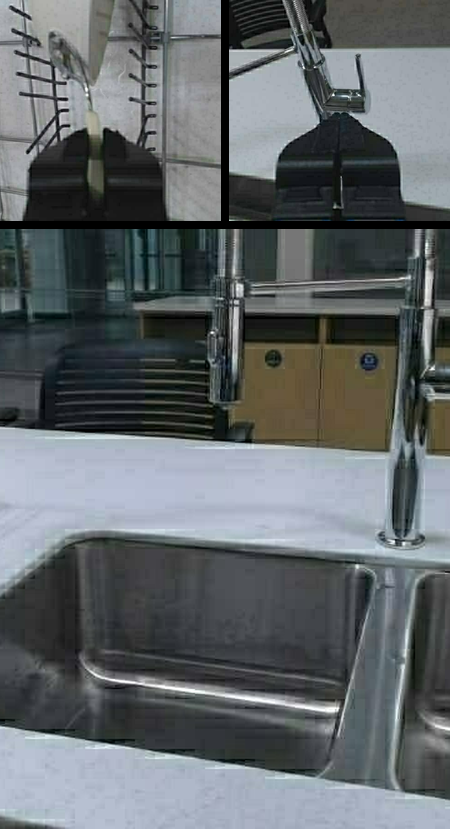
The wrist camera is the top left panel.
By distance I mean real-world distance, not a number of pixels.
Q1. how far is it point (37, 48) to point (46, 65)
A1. About 0.8 inches.

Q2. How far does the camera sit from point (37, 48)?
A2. About 13.0 inches.

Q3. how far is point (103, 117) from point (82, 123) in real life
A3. About 1.0 inches.

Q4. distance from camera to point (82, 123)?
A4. About 13.5 inches.

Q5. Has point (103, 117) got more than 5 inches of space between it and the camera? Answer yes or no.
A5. Yes.

